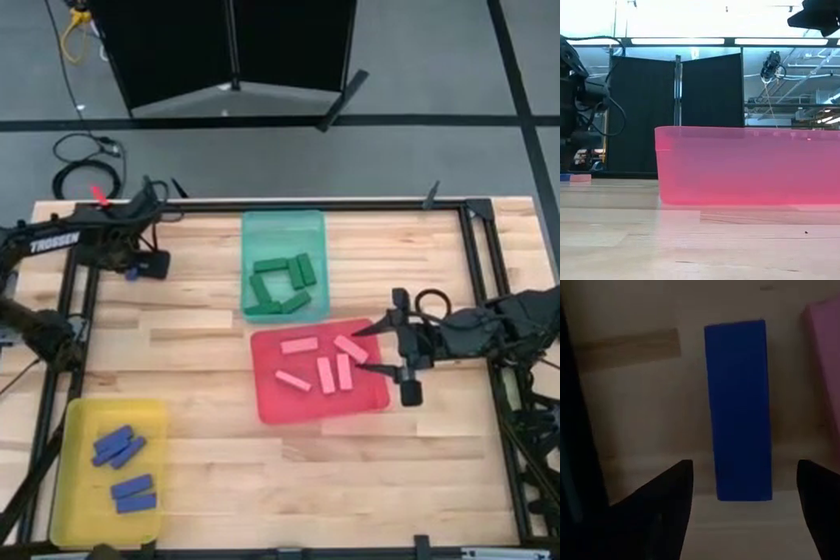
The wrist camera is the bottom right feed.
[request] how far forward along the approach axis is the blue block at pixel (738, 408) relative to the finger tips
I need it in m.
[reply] 0.012 m
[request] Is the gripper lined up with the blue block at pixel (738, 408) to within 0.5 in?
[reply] no
